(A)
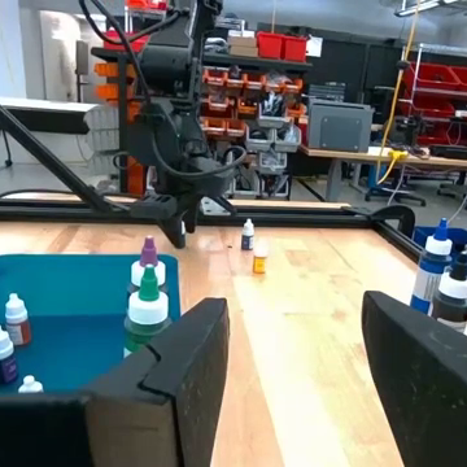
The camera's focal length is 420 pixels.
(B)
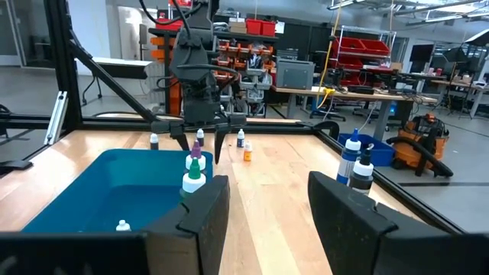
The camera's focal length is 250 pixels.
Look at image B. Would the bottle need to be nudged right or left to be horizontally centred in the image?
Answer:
left
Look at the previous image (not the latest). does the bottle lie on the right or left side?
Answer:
left
